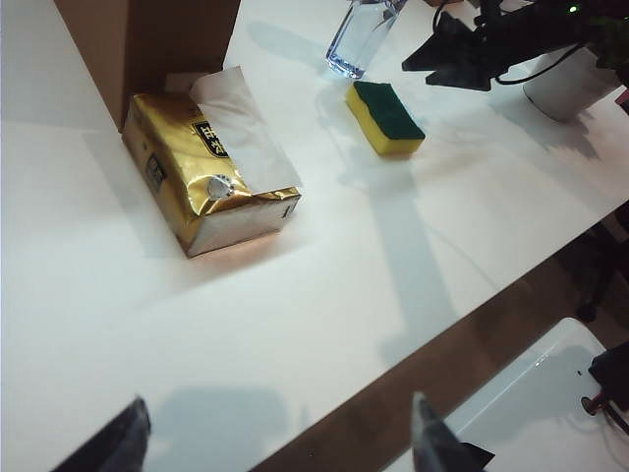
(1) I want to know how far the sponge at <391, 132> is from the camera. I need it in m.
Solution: around 0.560 m
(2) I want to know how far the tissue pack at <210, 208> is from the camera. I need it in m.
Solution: around 0.342 m
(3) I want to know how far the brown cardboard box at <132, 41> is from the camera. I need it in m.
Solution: around 0.345 m
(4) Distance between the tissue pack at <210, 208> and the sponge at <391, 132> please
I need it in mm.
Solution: around 299 mm
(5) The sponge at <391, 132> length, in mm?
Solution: around 116 mm
